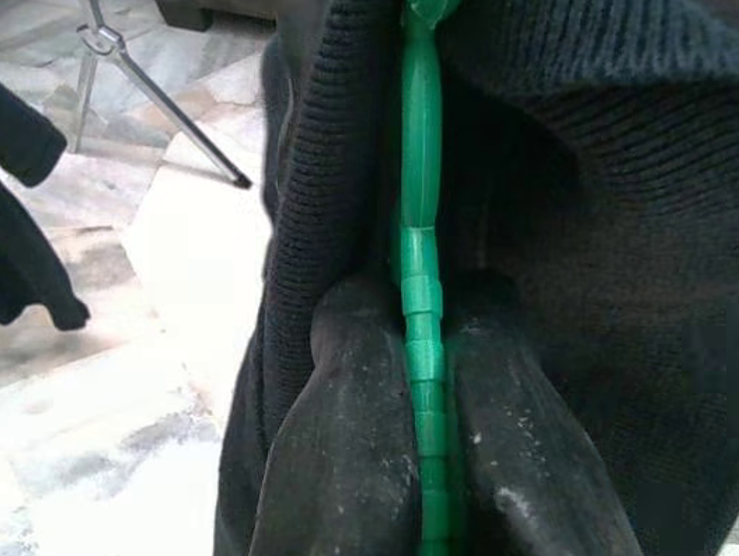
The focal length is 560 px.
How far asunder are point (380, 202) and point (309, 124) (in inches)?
0.72

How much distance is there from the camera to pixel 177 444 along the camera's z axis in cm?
84.9

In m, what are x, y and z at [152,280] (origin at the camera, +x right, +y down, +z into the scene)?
(-0.396, 0.004, 1.024)

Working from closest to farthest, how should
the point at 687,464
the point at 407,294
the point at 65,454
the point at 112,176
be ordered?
the point at 407,294, the point at 687,464, the point at 65,454, the point at 112,176

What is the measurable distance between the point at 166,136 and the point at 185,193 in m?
0.189

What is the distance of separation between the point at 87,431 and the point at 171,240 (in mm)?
383

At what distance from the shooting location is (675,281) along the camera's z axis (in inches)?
3.17

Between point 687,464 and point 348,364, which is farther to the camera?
point 687,464

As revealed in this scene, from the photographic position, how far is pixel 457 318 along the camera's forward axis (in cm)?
8.0

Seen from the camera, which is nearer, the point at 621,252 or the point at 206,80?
the point at 621,252

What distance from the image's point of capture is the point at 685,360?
10.3 centimetres

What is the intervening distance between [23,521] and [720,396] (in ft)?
3.042

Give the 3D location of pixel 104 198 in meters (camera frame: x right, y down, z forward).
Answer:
(-0.539, -0.161, 1.142)

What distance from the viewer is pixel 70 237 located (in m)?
1.079

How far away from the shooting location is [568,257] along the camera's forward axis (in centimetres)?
9.1

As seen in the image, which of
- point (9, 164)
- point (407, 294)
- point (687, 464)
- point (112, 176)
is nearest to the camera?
point (407, 294)

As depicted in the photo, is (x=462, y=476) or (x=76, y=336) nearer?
(x=462, y=476)

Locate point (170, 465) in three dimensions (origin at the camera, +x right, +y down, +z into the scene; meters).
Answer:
(-0.296, 0.279, 0.830)

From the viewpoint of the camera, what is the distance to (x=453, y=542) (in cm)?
6.3

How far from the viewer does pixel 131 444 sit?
84.7 cm

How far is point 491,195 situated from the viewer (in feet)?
0.316

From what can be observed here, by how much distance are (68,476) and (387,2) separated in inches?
36.54

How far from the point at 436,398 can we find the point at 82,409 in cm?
94.8
